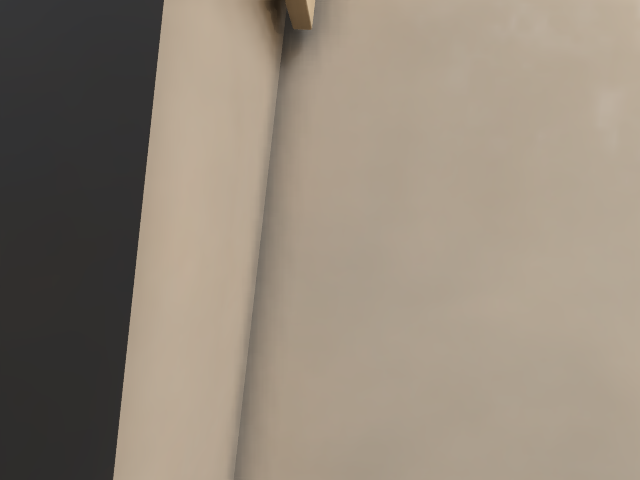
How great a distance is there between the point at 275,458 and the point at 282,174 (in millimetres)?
310

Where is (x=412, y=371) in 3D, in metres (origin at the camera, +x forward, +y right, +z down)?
(0.322, 0.096, 0.137)

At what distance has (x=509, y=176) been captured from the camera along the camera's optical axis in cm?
31.2

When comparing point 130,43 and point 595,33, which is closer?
point 130,43

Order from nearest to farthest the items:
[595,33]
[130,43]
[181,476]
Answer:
[130,43], [181,476], [595,33]

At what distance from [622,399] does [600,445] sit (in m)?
0.05

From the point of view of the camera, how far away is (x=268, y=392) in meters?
0.34

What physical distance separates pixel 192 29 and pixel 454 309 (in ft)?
1.04

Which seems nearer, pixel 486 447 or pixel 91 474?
pixel 91 474

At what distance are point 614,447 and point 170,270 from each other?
43.4cm

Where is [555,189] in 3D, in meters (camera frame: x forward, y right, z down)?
(0.307, 0.233, -0.050)

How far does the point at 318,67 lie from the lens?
33.2cm

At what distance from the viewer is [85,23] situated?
2.44 inches

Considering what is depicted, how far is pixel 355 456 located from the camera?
32.9cm

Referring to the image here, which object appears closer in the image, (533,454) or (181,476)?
(181,476)

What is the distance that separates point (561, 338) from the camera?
0.31 meters

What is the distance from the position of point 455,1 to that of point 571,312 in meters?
0.33

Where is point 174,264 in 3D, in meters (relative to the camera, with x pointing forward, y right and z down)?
(0.179, -0.084, 0.014)

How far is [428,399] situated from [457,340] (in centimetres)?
6.8

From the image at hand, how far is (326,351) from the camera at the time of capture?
33.2 cm

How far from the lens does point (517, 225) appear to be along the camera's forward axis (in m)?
0.31

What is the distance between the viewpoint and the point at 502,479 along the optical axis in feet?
1.03

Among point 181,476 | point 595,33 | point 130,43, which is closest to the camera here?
point 130,43
